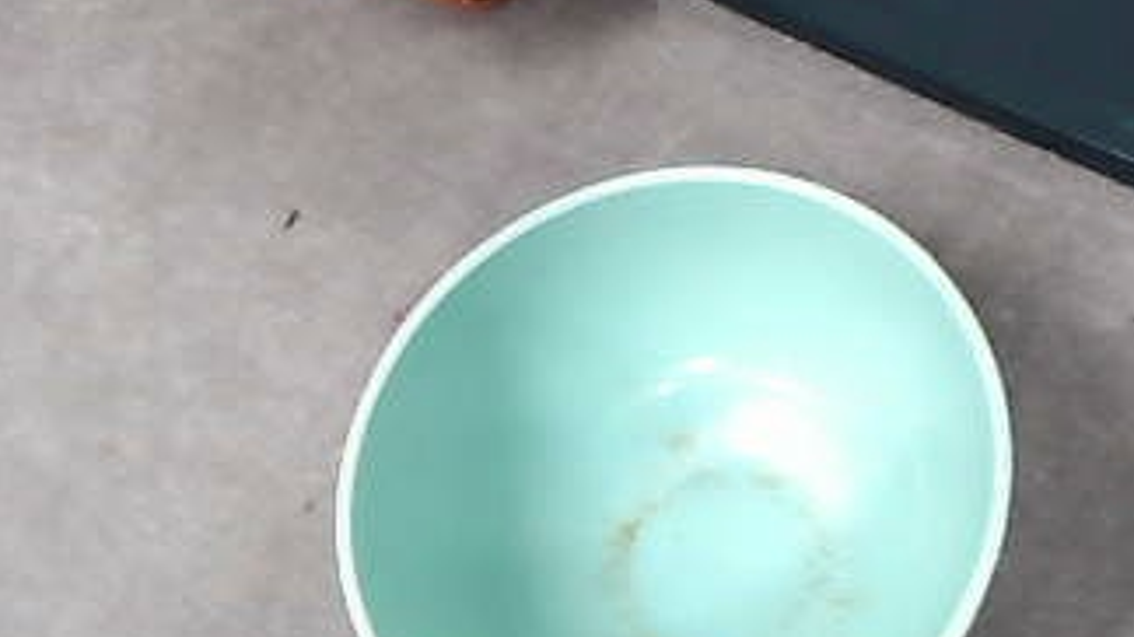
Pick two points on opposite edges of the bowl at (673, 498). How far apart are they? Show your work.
Physical size ≈ 11.8 cm
Edge pixels: (341, 495), (1006, 495)
Size in pixels = 1006 − 341 = 665 px
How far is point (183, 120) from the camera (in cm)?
41.5
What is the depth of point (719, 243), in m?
0.304
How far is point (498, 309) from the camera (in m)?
0.307
